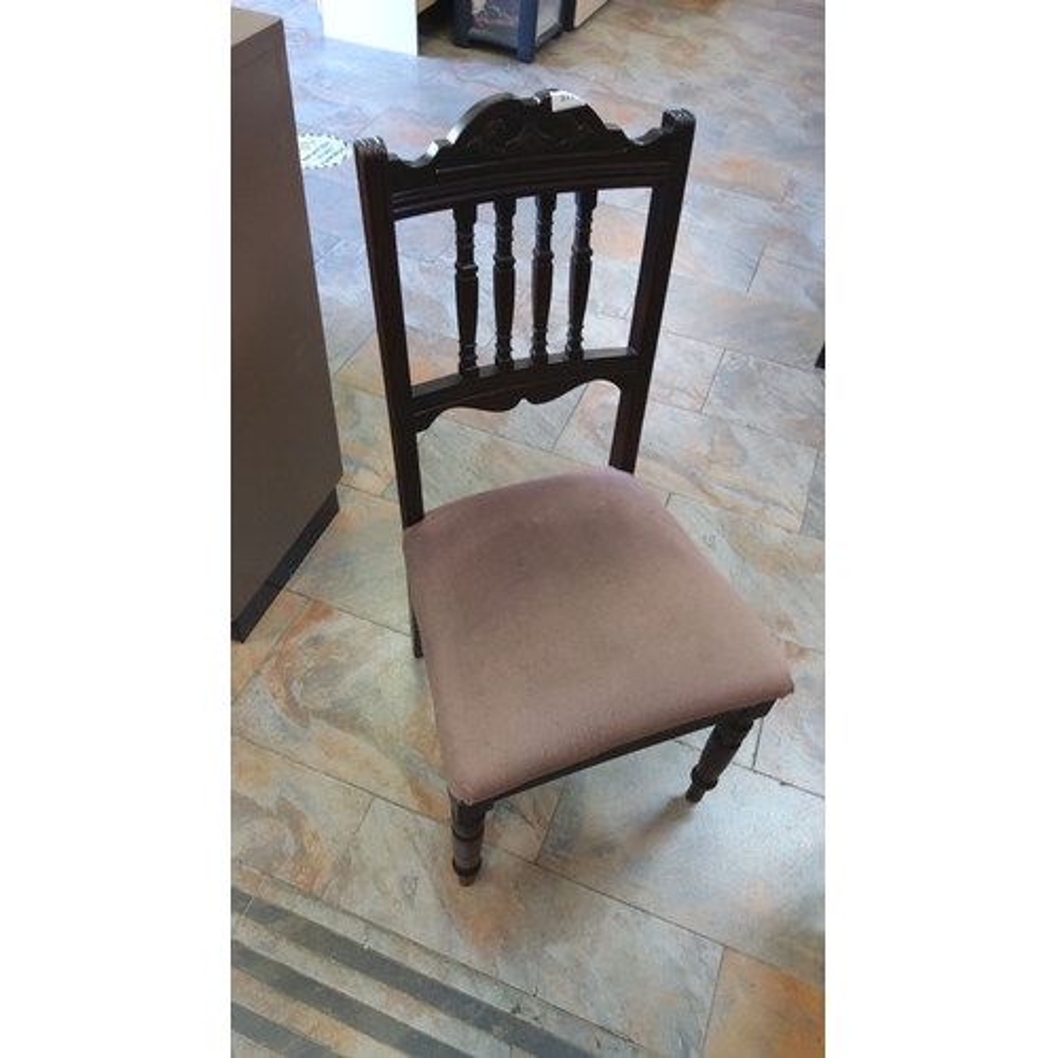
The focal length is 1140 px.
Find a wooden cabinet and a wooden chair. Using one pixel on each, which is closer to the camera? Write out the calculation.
Wooden cabinet: at (274, 335), depth ~ 153.1 cm
Wooden chair: at (559, 549), depth ~ 134.1 cm
Compare the depths: 134.1 < 153.1
Answer: wooden chair
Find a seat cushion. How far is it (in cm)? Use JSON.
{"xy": [574, 629], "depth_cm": 127.2}
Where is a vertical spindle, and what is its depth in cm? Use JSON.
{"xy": [466, 288], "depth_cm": 125.1}
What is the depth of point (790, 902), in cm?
149.8
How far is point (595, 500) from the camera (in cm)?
139.4
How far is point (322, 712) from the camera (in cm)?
164.6
